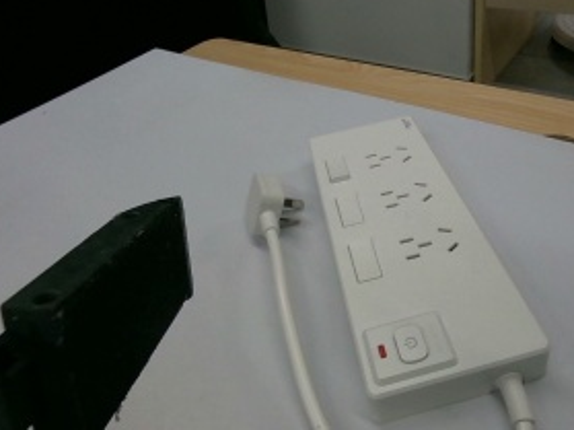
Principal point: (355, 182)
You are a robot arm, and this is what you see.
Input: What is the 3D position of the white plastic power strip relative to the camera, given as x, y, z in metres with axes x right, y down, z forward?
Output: (0.043, 0.070, 0.210)
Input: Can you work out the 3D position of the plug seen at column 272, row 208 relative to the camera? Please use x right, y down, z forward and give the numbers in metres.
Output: (-0.054, 0.017, 0.291)
